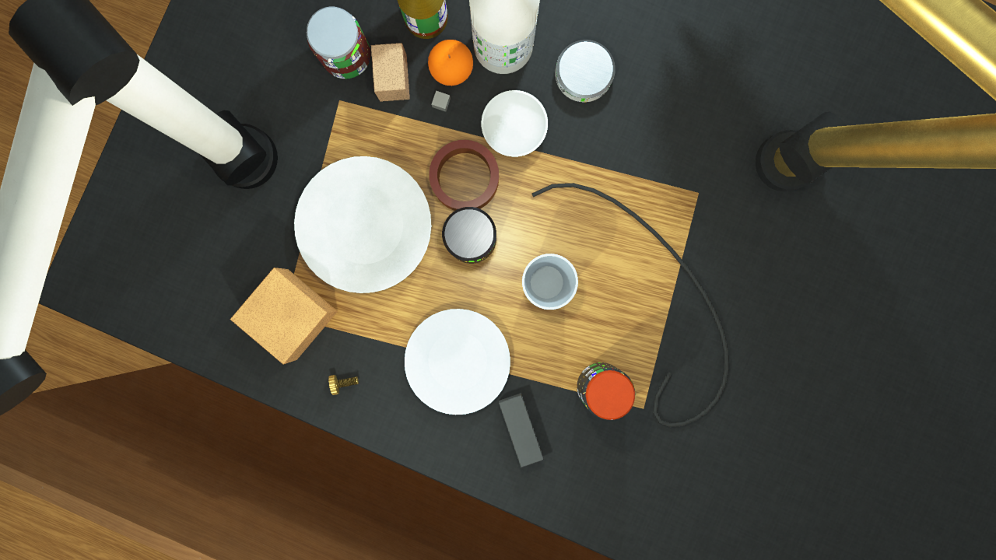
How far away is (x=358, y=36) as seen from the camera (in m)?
1.249

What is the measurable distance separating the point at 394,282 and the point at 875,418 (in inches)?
28.86

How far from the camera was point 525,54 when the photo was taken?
1.288 meters

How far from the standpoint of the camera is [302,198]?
4.358 ft

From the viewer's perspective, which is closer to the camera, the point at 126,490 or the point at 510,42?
the point at 510,42

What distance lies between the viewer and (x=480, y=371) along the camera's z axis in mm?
1342

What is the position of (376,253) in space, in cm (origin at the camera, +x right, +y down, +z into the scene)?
(-17.9, -3.8, 134.4)

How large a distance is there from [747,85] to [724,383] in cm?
43.9

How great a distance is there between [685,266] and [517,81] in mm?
367

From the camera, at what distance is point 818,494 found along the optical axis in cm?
134.5

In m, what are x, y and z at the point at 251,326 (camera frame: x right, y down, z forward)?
(-0.338, 0.064, 1.260)

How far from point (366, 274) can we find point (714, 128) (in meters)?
0.555

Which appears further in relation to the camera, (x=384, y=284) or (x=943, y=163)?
(x=384, y=284)

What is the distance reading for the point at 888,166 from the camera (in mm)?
1014

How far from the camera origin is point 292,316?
126.0 cm

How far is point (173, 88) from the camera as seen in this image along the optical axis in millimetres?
949

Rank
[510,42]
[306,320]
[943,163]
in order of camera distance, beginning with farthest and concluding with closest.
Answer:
[306,320] > [510,42] > [943,163]

